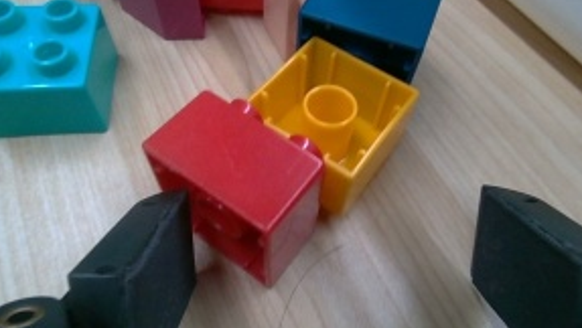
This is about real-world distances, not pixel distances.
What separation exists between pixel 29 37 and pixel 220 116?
0.228 ft

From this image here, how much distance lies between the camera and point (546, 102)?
0.459 ft

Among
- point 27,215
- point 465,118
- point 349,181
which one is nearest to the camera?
point 349,181

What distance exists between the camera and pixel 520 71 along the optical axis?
0.147m

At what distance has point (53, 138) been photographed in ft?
0.408

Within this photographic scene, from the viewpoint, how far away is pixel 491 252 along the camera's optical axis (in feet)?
0.275

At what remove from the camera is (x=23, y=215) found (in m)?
0.111

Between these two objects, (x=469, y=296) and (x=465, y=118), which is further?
(x=465, y=118)

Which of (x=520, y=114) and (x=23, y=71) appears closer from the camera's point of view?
(x=23, y=71)

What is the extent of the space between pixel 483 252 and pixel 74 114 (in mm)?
106

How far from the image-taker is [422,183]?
0.398 feet

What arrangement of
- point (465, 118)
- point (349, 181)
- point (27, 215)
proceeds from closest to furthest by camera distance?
1. point (349, 181)
2. point (27, 215)
3. point (465, 118)

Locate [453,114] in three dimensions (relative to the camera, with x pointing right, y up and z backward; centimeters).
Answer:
(5.0, 1.5, -13.5)

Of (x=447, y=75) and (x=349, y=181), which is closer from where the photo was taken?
(x=349, y=181)

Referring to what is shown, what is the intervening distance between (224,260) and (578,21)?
125 mm

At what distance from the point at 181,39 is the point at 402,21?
0.073m

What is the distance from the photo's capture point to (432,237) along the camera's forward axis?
0.369 feet

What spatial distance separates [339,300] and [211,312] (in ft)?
0.098

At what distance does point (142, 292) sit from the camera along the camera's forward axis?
0.204ft

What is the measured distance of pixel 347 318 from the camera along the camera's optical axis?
0.329 feet

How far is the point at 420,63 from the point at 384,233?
0.064 meters

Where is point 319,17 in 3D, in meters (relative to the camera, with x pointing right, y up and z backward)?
(0.007, 0.038, -0.115)

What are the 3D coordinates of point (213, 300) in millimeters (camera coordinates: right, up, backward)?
(-18, -32, -101)
